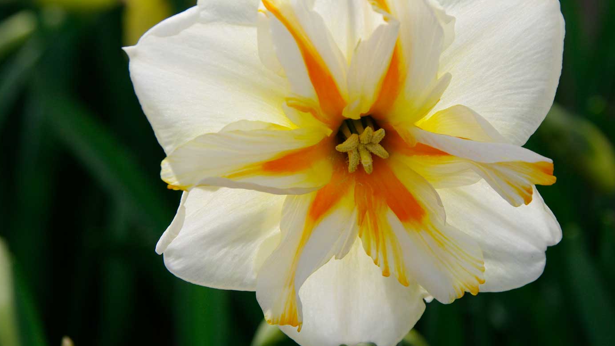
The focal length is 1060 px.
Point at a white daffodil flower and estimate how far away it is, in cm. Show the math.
Location: (357, 137)
Edge pixels: (162, 170), (551, 103)
Size in pixels = √((551 - 162)² + (170 - 103)²) = 395 px
Physical size ≈ 7.9 cm
Distance = focal length × physical size / size in pixels = 1060 × 7.9 / 395 = 21.2 cm
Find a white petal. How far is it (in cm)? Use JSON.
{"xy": [501, 46], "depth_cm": 21.4}
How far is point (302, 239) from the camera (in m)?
0.211
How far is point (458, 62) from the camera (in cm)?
21.7
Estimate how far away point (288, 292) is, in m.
0.207
